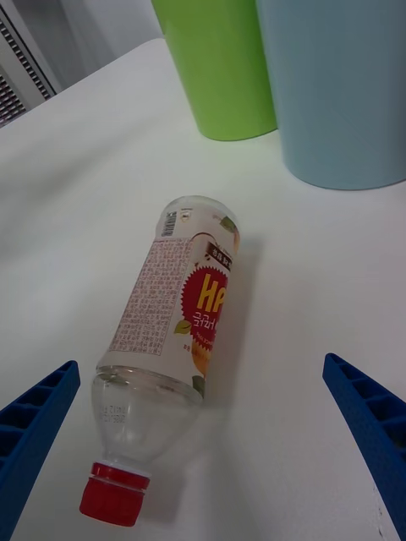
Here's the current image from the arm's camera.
I'm curious how wide the bottle @ [152, 378] is. Use centimetres. Number only.

6

What depth does the camera see the bottle @ [152, 378] at, in centimetres? Number only.

18

Length of the bottle @ [152, 378], in centimetres? Number only.

21

